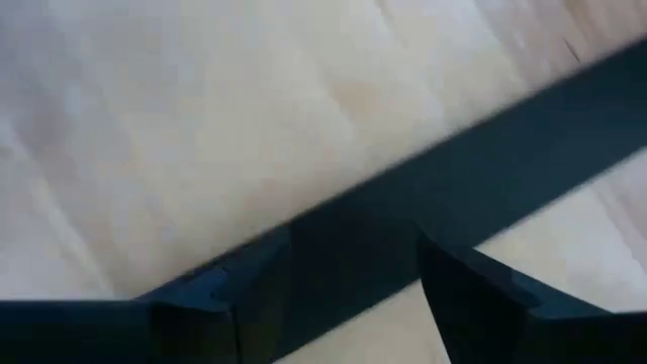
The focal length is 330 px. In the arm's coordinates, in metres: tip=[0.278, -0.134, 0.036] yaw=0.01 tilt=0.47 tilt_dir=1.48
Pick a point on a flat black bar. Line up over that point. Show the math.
Flat black bar: pixel (485, 172)
Where the gripper would land: (345, 237)
Gap right in the image ~ 0.068 m
Gap up in the image ~ 0.030 m
Image right, in the arm's axes = (cos(yaw), sin(yaw)) = (cos(0.01), sin(0.01)) = (1.000, 0.010)
Image up, in the arm's axes = (-sin(yaw), cos(yaw)) = (-0.010, 1.000)
Move = gap right * image right + gap up * image up = 0.068 * (1.000, 0.010) + 0.030 * (-0.010, 1.000) = (0.068, 0.031) m
Target = tip + move = (0.278, -0.134) + (0.068, 0.031) = (0.346, -0.103) m
Length of the move = sqrt(0.068**2 + 0.031**2) = 0.075 m
Already lined up (within 0.02 m)? 0.075 >= 0.02, so no
